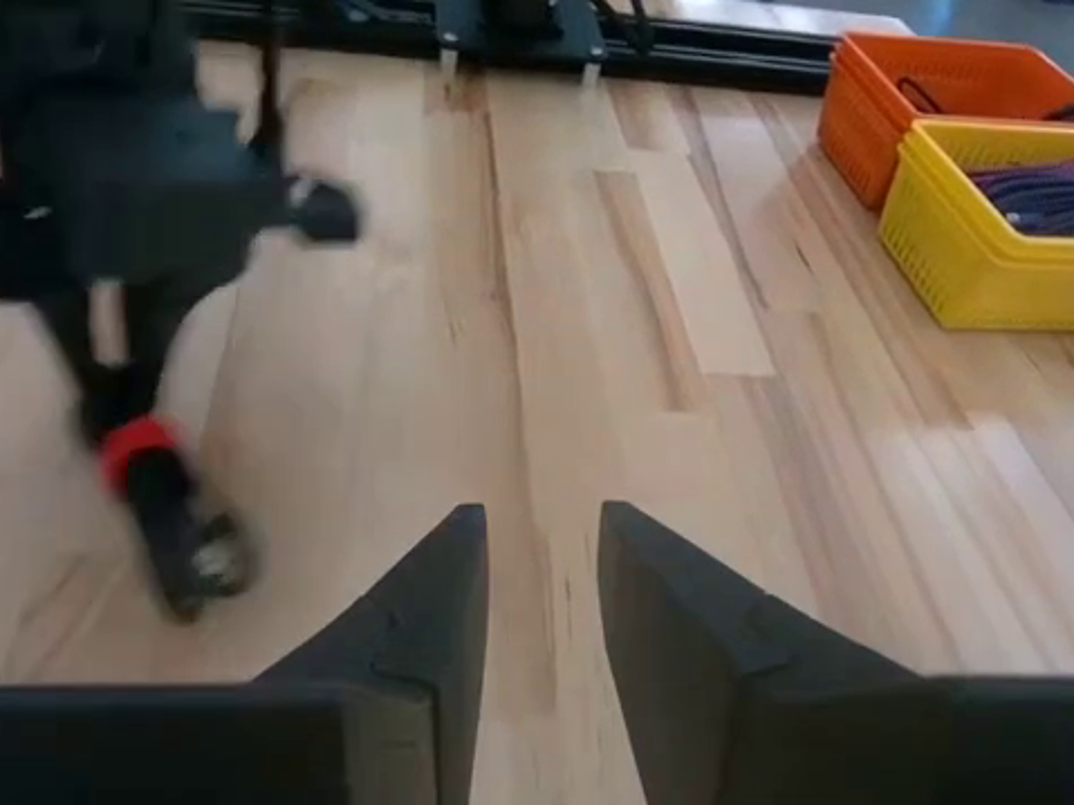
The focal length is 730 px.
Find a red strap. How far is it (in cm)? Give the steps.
Pixel: (140, 436)
Edge pixels: (103, 469), (161, 423)
Size in the image = √((161 - 103)² + (469 - 423)²) = 74 px
Physical size ≈ 2.5 cm
Distance = focal length · physical size / size in the image = 730 · 2.5 / 74 = 24.7 cm
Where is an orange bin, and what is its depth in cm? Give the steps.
Pixel: (958, 70)
Edge pixels: (818, 135), (1052, 62)
Size in the image = √((1052 - 818)² + (135 - 62)²) = 245 px
Physical size ≈ 16.0 cm
Distance = focal length · physical size / size in the image = 730 · 16.0 / 245 = 47.7 cm
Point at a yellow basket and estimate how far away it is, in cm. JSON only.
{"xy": [996, 279], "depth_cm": 36.8}
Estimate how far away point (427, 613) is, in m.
0.07
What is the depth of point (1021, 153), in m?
0.43
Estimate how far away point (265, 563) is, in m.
0.27
